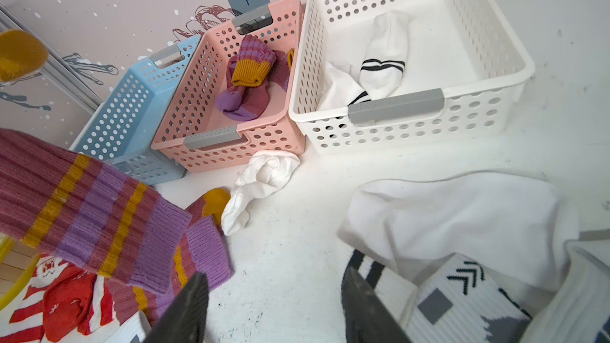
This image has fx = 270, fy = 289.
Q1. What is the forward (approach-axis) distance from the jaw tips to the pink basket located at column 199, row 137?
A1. Estimated 0.233 m.

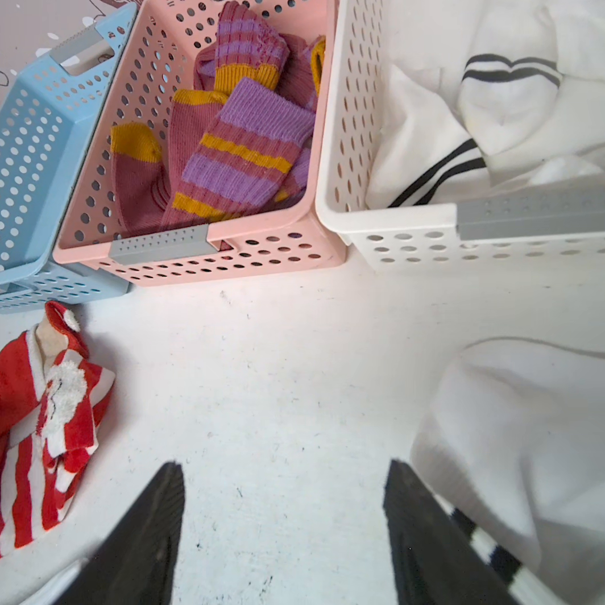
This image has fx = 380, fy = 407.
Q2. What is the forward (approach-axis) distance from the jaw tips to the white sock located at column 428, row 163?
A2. Estimated 0.186 m.

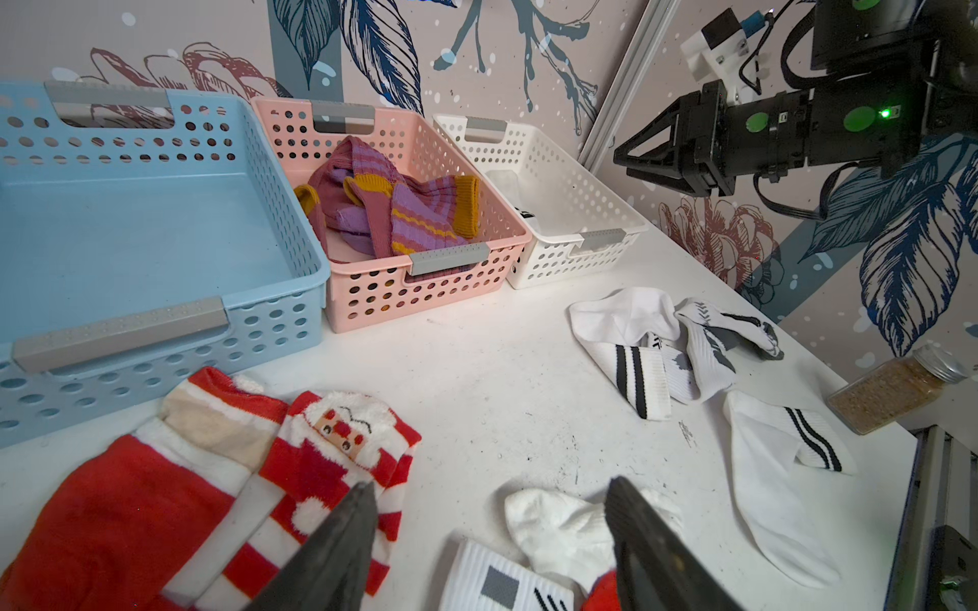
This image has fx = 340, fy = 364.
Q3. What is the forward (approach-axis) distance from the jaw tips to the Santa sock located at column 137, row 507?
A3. Estimated 0.056 m.

